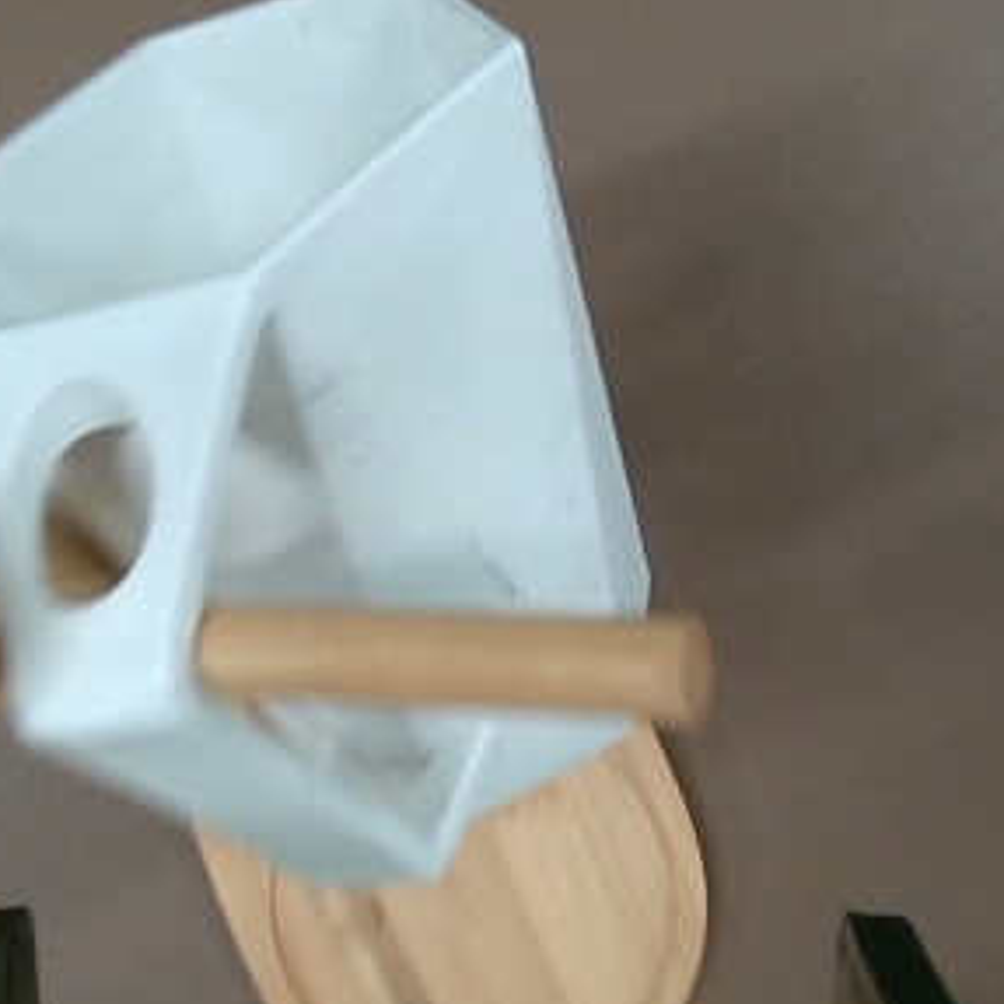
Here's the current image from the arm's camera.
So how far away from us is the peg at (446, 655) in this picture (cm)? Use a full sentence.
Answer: The camera sees the peg at (446, 655) at a depth of 12.7 cm.
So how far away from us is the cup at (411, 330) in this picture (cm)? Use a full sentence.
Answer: The camera sees the cup at (411, 330) at a depth of 15.5 cm.
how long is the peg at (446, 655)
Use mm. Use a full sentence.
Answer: The object referred to as the peg at (446, 655) is roughly 52 mm long.
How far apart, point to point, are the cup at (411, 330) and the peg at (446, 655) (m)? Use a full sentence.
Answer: The cup at (411, 330) and the peg at (446, 655) sit about 0.044 m from each other.
